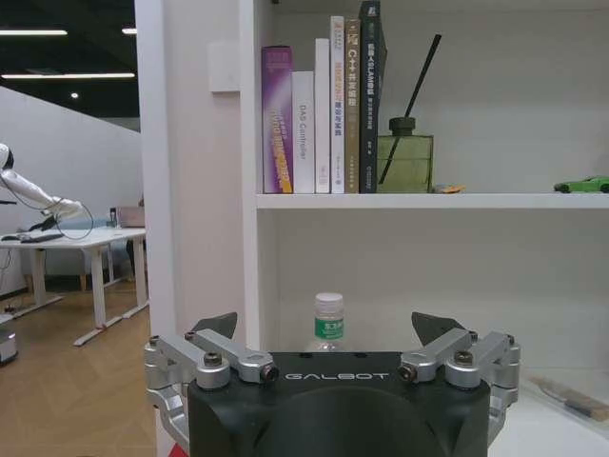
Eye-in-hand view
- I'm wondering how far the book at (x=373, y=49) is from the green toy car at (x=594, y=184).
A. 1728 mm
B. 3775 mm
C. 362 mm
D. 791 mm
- C
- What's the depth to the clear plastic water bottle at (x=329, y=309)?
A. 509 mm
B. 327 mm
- A
